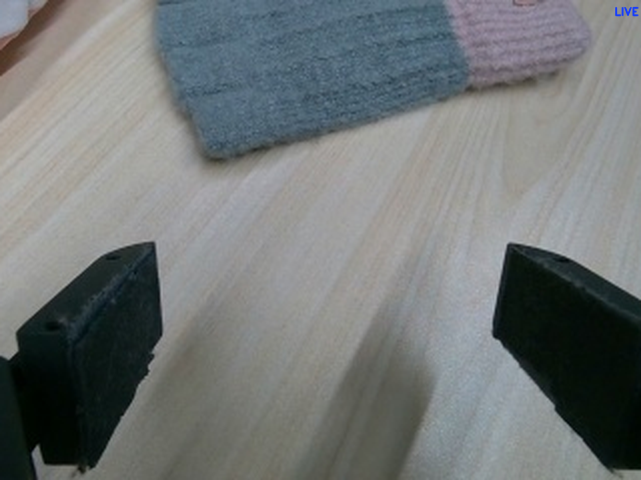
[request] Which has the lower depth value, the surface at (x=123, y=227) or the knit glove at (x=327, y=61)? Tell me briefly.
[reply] Should be the surface at (x=123, y=227).
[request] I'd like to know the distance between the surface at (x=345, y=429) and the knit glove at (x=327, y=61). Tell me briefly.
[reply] About 11.6 centimeters, straight-line.
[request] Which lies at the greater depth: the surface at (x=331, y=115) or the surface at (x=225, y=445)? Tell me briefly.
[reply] The surface at (x=331, y=115) lies farther out.
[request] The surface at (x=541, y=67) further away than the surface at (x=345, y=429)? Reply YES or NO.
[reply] YES
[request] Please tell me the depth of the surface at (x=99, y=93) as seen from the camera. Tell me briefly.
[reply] About 14.2 centimeters from the camera.
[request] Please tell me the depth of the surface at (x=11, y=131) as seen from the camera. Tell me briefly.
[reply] Roughly 13.1 centimeters.
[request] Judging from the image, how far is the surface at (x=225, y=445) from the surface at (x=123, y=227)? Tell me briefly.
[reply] Roughly 6.7 centimeters.
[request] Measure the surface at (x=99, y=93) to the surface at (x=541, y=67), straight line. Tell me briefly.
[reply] They're about 16.1 centimeters apart.
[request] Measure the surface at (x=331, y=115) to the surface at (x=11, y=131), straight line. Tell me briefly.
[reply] Roughly 10.3 centimeters in a straight line.
